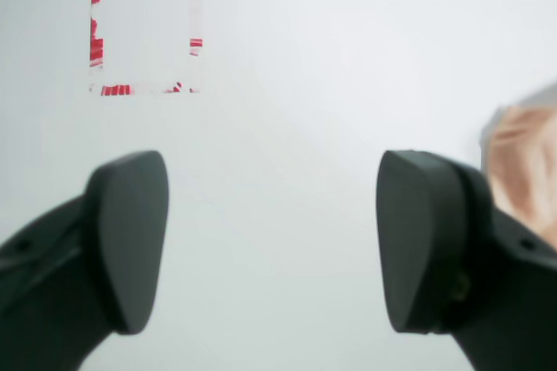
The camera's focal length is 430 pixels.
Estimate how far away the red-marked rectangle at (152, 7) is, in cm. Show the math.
Physical size: about 8.7 cm
Endpoints: (90, 7), (202, 7)
Size in the image = 202 - 90 = 112 px
Distance from the camera = focal length * physical size / size in the image = 430 * 8.7 / 112 = 33.4 cm
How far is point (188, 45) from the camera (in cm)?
31.4
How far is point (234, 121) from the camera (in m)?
0.30
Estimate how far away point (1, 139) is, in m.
0.30
